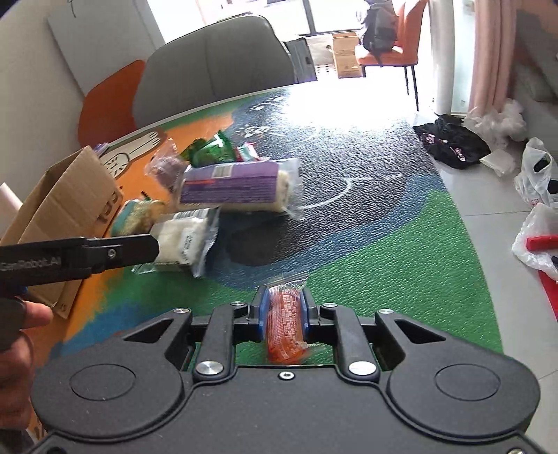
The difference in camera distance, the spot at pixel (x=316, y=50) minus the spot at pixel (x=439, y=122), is 42.8 inches.
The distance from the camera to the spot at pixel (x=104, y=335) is 7.6 inches.
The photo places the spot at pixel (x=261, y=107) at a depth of 15.7 inches.
